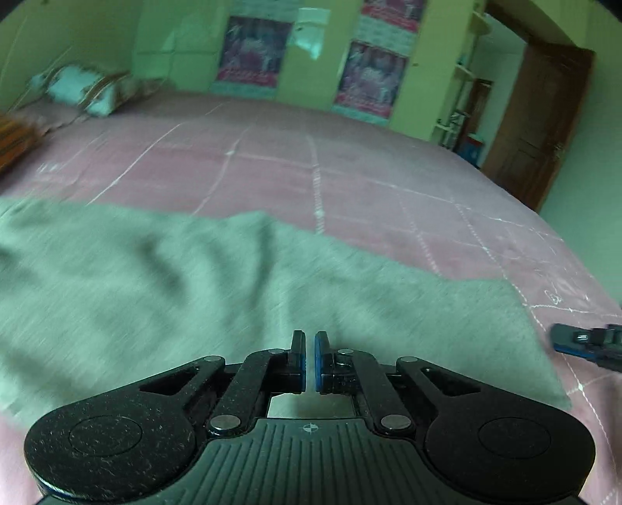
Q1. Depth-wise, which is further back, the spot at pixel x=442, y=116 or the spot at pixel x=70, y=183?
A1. Probably the spot at pixel x=442, y=116.

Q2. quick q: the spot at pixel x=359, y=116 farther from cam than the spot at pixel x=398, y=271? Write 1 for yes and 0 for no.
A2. 1

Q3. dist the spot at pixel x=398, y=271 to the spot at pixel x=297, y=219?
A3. It comes to 115 millimetres.

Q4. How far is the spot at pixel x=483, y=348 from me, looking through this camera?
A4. The depth is 201 millimetres.

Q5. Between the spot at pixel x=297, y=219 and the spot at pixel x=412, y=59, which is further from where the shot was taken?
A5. Probably the spot at pixel x=412, y=59.

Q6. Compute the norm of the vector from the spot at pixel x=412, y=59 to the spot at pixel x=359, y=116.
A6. 535 millimetres

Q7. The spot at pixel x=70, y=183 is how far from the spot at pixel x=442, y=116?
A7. About 2276 millimetres.

